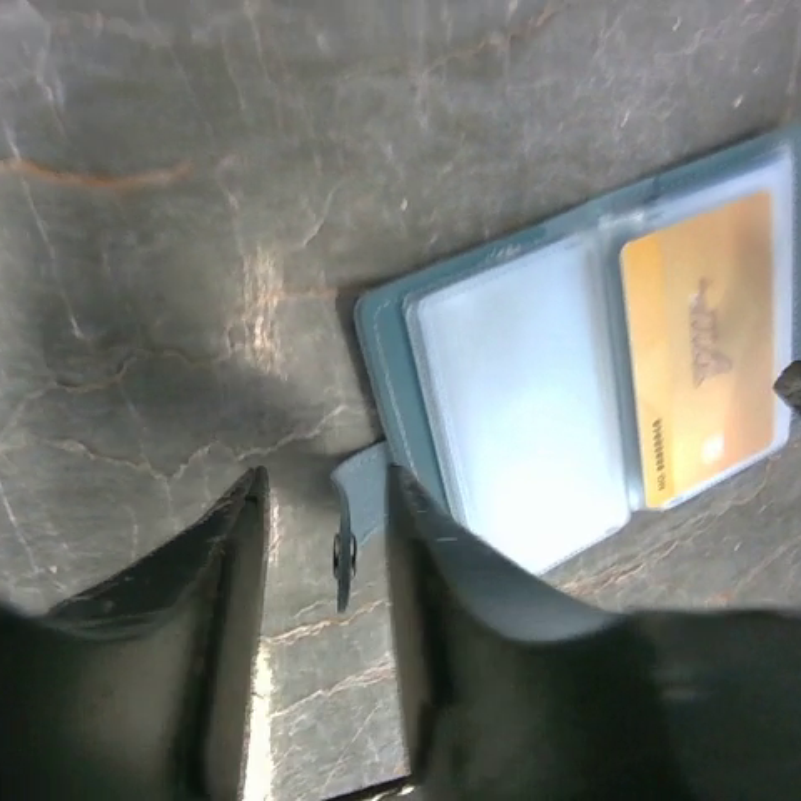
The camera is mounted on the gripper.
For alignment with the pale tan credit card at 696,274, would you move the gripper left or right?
right
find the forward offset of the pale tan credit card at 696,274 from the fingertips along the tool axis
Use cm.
6.5
